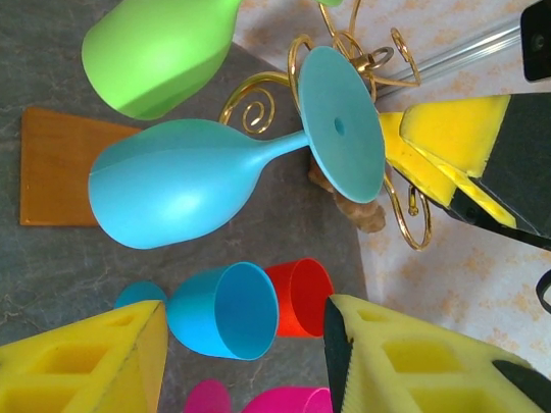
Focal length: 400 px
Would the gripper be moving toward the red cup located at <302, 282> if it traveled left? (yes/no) no
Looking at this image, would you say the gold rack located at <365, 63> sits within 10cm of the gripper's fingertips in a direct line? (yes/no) no
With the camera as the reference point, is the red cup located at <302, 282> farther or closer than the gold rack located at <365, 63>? farther
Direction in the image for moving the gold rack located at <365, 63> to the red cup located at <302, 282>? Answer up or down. down
